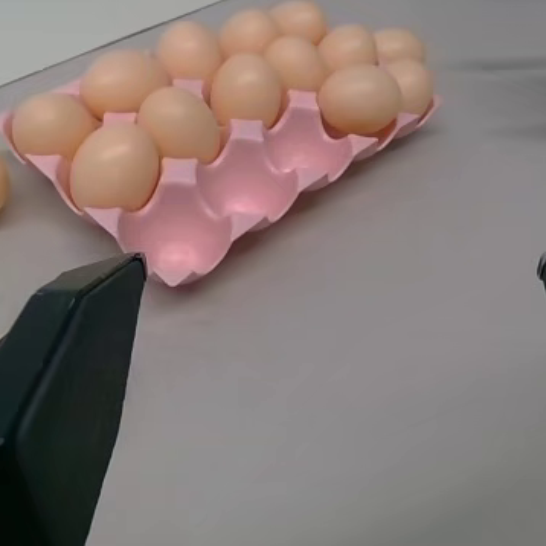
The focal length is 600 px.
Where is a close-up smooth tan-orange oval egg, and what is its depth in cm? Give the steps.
Location: (176, 118)
Edges: (155, 91), (208, 162)
Apparent span = √((208 - 155)² + (162 - 91)²) = 89 px
Actual span ≈ 4.2 cm
Depth = focal length × actual span / apparent span = 600 × 4.2 / 89 = 28.3 cm
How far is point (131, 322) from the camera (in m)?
0.10
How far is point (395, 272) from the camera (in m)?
0.30
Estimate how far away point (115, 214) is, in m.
0.26
